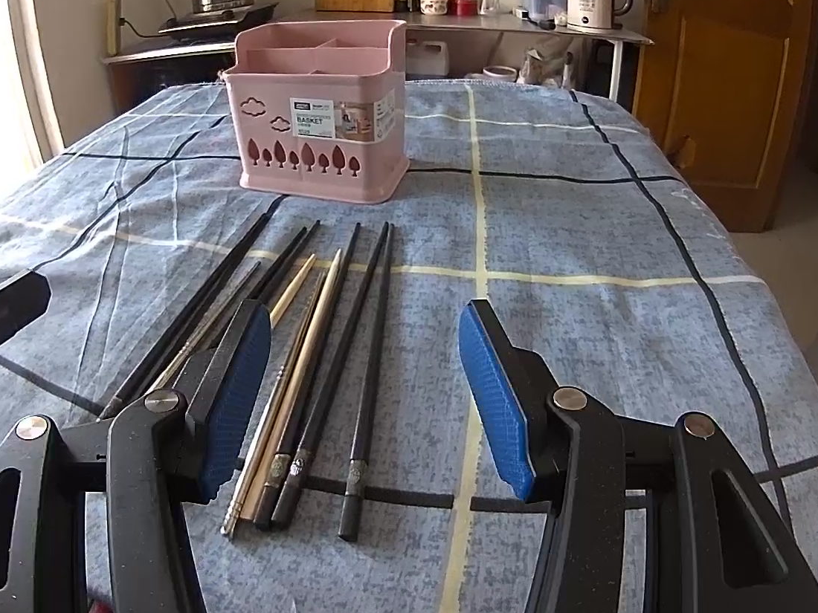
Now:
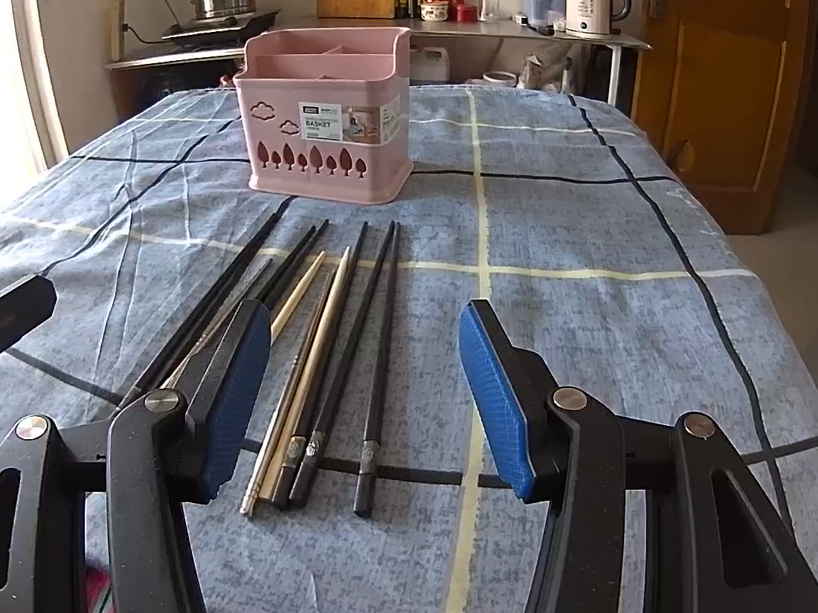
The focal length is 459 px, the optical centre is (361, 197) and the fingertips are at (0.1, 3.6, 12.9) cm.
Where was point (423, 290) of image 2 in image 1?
[416, 297]
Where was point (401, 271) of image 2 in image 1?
[394, 275]
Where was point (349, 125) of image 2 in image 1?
[341, 121]
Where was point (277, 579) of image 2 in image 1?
[258, 605]
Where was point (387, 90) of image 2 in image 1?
[382, 85]
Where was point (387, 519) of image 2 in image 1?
[374, 544]
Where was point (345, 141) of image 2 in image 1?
[337, 138]
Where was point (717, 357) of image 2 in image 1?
[724, 370]
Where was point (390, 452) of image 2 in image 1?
[378, 472]
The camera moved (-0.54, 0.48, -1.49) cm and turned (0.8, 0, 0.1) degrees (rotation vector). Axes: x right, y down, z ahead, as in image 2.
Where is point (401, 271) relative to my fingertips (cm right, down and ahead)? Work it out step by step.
Match in image 1: (394, 275)
Lens distortion: small
Without the rotation = (394, 275) rotated by (-0.8, 0, -0.1) degrees = (394, 282)
Shift in y = 282 - 271 = 11 px
Pixels from centre = 282 - 197 = 85 px
Depth = (focal length * move down - pixels from centre * move ahead) / shift = (459 * 0.48 - 85 * (-1.49)) / 11 = (220.32 - (-126.65)) / 11 = 346.97 / 11 = 31.5 cm
Right of the camera = (x - centre x) * depth / focal length = (401 - 361) * 31.5 / 459 = 2.7 cm
Down from the camera = (y - centre y) * depth / focal length = (271 - 197) * 31.5 / 459 = 5.1 cm
From the fingertips = (right, down, depth) - fingertips = (2.7, 5.1, 31.5) - (0.1, 3.6, 12.9) = (2.6, 1.5, 18.6) cm
Between the fingers? no
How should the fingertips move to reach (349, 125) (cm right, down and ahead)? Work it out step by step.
Match in image 1: (341, 121)
Lens distortion: small
Without the rotation = (341, 121) rotated by (-0.8, 0, -0.1) degrees = (341, 128)
Shift in x = 341 - 349 = -8 px, too small to triangulate
Depth ~ 37.3 cm
Right of the camera = (x - centre x) * depth / focal length = (349 - 361) * 37.3 / 459 = -1.0 cm
Down from the camera = (y - centre y) * depth / focal length = (125 - 197) * 37.3 / 459 = -5.9 cm
From the fingertips = (right, down, depth) - fingertips = (-1.0, -5.9, 37.3) - (0.1, 3.6, 12.9) = (-1.1, -9.5, 24.4) cm
Between the fingers? no
